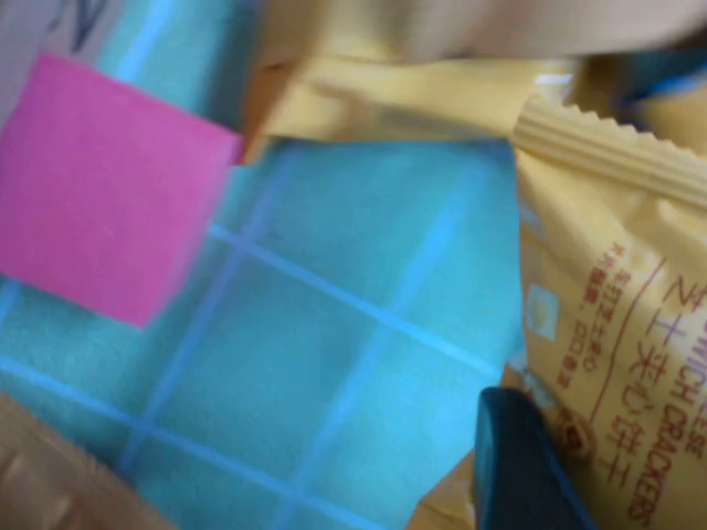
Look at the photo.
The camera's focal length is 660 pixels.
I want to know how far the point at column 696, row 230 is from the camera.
about 0.084 meters
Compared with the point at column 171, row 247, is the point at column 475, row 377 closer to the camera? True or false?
false
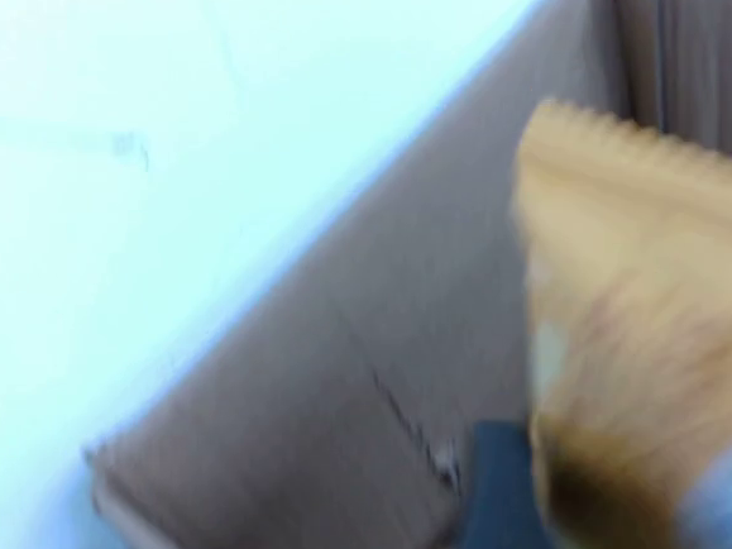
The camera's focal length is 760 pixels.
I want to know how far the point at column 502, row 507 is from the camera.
about 0.084 meters
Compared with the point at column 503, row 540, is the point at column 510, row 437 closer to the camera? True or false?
false
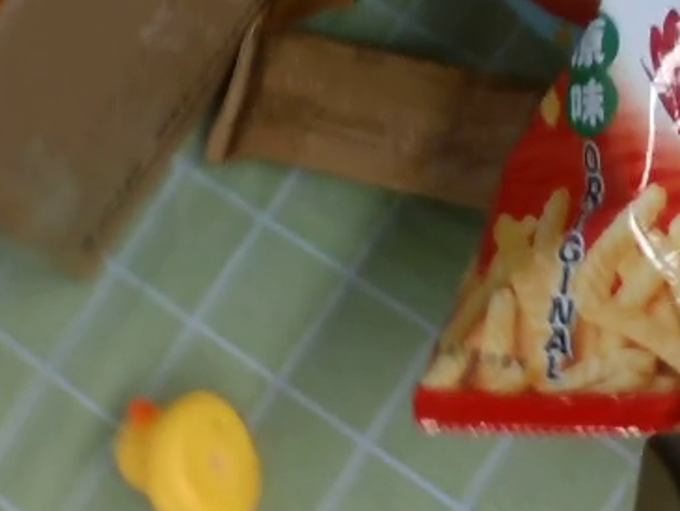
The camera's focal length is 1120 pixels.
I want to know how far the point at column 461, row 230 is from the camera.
about 0.428 meters
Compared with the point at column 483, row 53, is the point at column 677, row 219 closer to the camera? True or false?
true
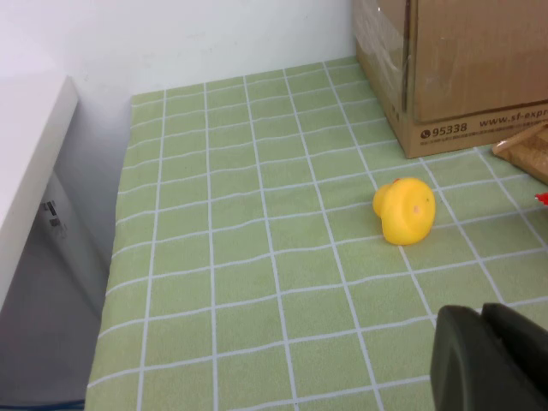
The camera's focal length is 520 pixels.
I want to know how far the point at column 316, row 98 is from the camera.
about 0.567 meters
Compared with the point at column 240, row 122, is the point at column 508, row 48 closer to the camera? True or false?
true
